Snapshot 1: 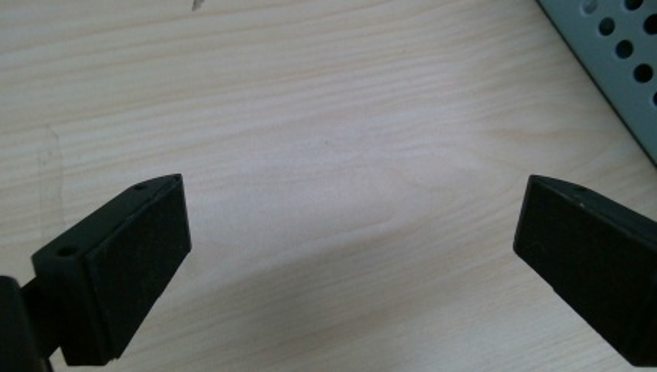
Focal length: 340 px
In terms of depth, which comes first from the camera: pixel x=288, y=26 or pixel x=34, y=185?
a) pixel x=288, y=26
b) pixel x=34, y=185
b
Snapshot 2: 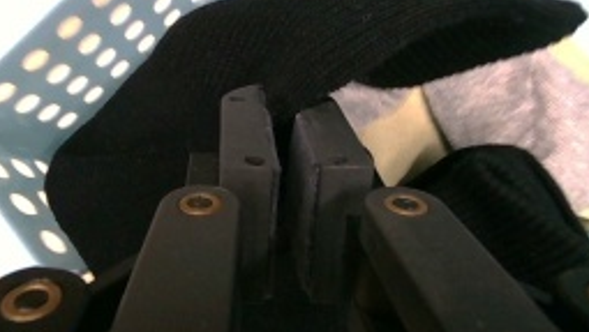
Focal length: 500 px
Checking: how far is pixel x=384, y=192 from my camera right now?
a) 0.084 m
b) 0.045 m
a
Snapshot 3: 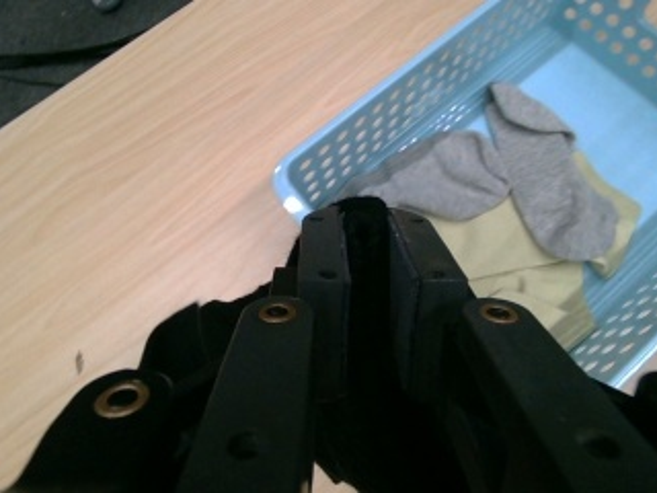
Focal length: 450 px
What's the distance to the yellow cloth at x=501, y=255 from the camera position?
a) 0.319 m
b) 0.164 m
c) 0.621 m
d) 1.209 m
a
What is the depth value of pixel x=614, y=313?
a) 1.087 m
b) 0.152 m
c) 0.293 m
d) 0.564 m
c
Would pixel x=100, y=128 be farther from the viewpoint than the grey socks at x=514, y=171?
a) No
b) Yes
b
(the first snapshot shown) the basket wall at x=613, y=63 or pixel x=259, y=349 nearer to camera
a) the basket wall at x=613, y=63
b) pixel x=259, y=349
b
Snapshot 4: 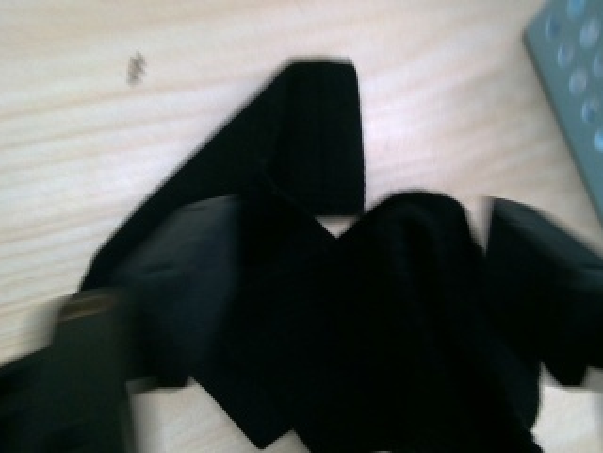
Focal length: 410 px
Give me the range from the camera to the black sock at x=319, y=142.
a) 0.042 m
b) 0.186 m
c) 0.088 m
b
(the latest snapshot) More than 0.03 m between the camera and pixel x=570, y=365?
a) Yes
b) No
a
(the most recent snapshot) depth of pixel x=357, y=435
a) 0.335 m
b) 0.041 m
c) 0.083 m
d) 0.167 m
d
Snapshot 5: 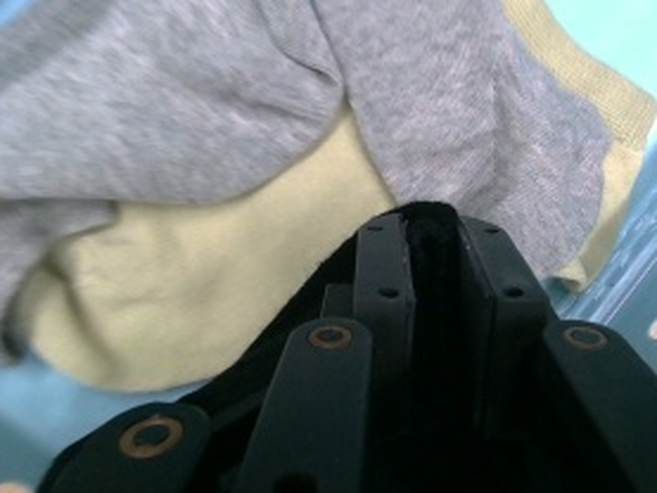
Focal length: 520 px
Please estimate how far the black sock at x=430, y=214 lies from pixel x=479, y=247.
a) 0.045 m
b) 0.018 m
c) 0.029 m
c
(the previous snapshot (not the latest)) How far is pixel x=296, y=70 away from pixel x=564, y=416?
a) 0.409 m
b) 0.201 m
b
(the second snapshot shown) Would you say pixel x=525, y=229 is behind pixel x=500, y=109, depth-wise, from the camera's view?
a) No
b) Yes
a
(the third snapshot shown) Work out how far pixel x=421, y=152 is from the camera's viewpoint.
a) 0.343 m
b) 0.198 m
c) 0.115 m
a
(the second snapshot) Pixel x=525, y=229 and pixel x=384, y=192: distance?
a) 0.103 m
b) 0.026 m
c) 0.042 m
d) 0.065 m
a
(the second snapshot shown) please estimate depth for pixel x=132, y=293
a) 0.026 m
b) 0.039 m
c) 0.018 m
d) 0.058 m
d
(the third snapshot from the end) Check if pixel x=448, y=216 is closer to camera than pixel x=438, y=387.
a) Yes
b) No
b
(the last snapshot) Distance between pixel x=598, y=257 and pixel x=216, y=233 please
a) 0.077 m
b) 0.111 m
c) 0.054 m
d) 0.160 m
b
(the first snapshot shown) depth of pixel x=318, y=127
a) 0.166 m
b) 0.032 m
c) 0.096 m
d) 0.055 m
a
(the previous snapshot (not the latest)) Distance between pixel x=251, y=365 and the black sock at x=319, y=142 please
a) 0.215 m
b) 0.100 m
b
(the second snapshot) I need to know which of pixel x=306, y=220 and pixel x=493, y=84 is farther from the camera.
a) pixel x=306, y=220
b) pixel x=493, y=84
b
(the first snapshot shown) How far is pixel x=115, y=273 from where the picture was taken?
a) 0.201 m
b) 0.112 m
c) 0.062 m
c
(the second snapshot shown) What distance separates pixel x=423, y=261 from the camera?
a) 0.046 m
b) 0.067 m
b
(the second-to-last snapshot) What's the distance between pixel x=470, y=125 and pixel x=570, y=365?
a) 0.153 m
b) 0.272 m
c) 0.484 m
a
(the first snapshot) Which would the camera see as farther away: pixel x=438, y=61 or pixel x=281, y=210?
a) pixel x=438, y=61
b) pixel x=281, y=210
a
